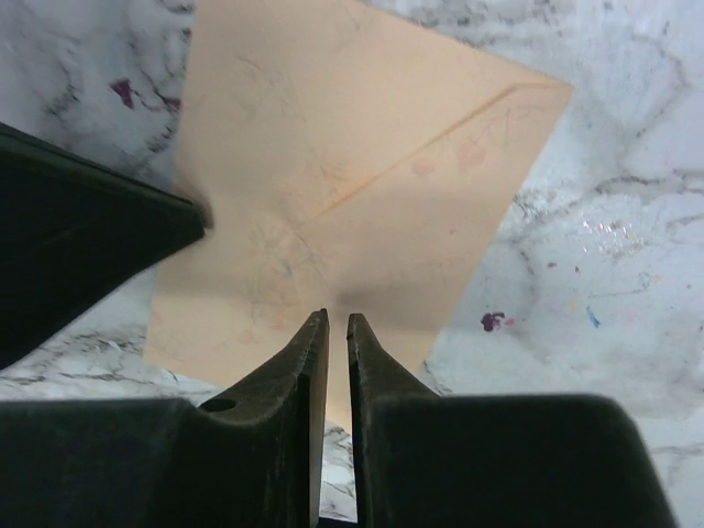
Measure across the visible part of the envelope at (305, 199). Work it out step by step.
Physical size ≈ 11.2 cm
Edge pixels: (177, 157), (480, 257)
Size in pixels = √((480 - 177)² + (257 - 157)²) = 319 px
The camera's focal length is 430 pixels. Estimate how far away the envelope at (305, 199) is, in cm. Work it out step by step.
Depth = focal length · physical size / size in pixels = 430 · 11.2 / 319 = 15.1 cm
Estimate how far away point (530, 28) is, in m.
0.120
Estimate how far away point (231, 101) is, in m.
0.138
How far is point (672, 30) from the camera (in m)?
0.117
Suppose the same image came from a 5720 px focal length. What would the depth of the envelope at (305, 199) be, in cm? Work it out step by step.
Depth = focal length · physical size / size in pixels = 5720 · 11.2 / 319 = 200.8 cm
